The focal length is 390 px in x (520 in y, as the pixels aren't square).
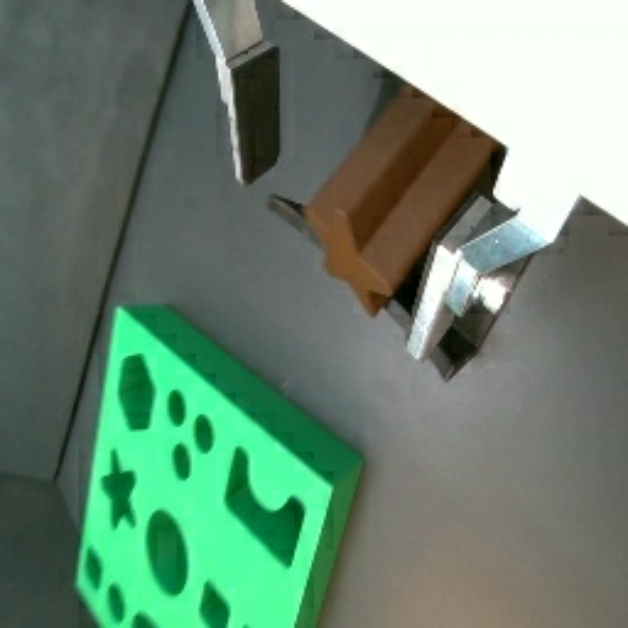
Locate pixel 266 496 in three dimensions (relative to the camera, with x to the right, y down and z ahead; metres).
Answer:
(-0.027, 0.090, 0.257)

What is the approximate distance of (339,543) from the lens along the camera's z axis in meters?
0.281

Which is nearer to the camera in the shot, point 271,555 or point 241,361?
point 271,555

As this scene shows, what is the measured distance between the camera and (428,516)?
0.819 feet

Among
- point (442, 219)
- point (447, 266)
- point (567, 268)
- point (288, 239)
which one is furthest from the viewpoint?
point (288, 239)

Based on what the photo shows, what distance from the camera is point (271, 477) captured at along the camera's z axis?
9.99 inches

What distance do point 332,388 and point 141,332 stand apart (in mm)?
165

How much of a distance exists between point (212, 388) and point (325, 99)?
179 millimetres

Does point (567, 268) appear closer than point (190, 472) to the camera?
Yes

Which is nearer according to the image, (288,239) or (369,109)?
(369,109)

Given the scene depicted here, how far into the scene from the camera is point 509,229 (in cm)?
9.2

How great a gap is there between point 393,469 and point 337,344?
2.98 inches

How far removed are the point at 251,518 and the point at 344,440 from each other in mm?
79

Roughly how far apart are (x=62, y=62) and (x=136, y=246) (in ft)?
0.448

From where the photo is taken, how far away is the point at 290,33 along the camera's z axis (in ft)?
0.968

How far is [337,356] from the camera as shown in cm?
28.2

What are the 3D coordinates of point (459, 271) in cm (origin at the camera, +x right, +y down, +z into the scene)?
(4.2, -0.9, 10.4)

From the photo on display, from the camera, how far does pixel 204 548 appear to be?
288mm

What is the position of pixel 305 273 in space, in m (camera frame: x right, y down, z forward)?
(-0.001, -0.025, 0.294)

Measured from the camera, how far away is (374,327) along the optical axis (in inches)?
10.48

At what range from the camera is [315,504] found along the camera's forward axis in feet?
0.777

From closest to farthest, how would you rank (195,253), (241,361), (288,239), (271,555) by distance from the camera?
(271,555), (288,239), (241,361), (195,253)

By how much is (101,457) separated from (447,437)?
0.307m
